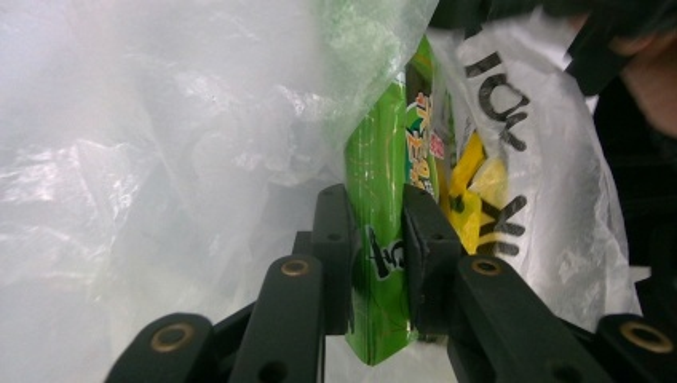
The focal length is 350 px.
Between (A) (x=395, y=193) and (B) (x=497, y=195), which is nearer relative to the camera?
(A) (x=395, y=193)

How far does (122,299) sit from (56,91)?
7.8 cm

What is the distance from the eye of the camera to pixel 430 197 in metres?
0.10

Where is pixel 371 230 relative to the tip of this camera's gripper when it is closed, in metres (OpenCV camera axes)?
(-0.001, 0.003, -0.020)

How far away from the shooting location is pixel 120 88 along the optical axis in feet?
0.44

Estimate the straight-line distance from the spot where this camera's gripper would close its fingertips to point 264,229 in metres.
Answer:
0.06

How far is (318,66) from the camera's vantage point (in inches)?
6.99

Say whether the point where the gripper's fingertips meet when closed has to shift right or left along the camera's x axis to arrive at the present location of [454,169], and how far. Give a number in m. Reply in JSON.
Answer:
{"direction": "right", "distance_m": 0.044}

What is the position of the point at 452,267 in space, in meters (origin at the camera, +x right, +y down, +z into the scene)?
(0.025, 0.017, 0.077)

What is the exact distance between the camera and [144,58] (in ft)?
0.46

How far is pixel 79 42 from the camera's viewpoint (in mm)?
130

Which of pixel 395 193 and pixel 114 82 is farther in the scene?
pixel 114 82

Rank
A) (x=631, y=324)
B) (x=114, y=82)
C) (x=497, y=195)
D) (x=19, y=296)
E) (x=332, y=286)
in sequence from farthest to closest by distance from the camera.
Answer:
(x=497, y=195) → (x=114, y=82) → (x=19, y=296) → (x=332, y=286) → (x=631, y=324)

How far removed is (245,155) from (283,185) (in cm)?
2.2

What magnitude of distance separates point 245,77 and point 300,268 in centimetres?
11.8

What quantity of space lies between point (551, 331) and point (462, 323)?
0.02 metres

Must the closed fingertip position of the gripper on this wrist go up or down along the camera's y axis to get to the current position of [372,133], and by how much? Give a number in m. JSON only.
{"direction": "up", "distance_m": 0.023}

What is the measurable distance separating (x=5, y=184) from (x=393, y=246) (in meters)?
0.13

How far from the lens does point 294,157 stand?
0.543ft

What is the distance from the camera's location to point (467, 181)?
0.16m

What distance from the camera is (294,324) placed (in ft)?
0.18

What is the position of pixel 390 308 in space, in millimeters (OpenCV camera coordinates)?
(14, 31, 91)

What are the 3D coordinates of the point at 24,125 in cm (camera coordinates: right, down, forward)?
(-10.7, -2.3, 11.8)

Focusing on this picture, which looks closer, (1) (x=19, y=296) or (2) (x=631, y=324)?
(2) (x=631, y=324)

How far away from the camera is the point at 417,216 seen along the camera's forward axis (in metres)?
0.09

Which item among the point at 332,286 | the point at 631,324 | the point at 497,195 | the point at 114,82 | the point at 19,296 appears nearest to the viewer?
the point at 631,324
